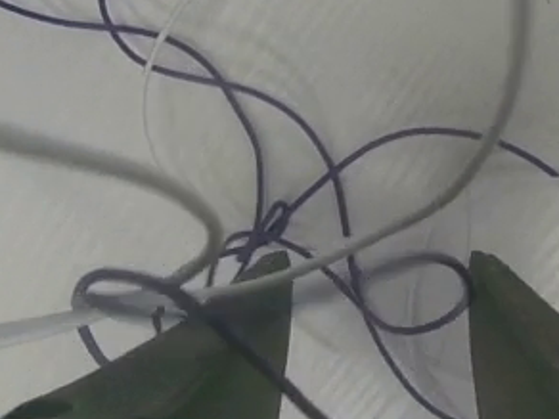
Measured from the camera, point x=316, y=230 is 8.7 inches away.
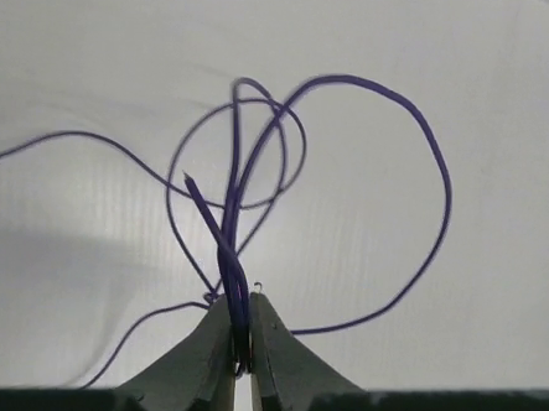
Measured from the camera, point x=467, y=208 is 13.5 inches away.
